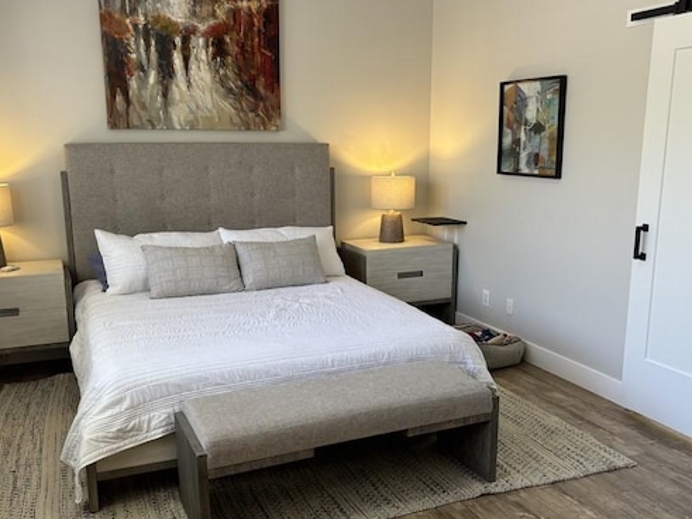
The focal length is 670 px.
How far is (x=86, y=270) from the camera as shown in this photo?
4347 millimetres

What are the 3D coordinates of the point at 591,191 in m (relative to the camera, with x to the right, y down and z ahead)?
(1.38, -0.38, 3.80)

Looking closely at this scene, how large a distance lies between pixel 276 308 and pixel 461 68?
2.41 meters

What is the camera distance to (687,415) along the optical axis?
10.7 ft

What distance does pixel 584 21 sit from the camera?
3.78 m

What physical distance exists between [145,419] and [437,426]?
3.79 ft

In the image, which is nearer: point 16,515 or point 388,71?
point 16,515

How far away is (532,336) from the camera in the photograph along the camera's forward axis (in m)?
4.39

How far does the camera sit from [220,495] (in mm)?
2759

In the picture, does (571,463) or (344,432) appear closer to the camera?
(344,432)

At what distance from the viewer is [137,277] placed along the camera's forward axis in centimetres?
394

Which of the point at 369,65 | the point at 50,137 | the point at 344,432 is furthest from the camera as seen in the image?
the point at 369,65

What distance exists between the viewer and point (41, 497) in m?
2.73

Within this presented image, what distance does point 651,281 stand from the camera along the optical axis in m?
3.41

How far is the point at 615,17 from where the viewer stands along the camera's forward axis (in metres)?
3.57

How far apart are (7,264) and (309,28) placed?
2557 millimetres

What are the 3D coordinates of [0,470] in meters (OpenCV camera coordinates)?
(-1.54, 0.94, 2.95)

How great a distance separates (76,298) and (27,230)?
580 millimetres

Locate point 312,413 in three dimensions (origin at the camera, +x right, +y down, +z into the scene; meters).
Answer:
(-0.13, 0.58, 2.47)

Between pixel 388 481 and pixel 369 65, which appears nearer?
pixel 388 481

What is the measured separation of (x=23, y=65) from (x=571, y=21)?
3.27 meters

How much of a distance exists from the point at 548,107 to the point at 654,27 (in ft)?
2.69

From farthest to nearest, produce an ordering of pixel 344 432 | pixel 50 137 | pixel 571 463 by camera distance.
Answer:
pixel 50 137, pixel 571 463, pixel 344 432
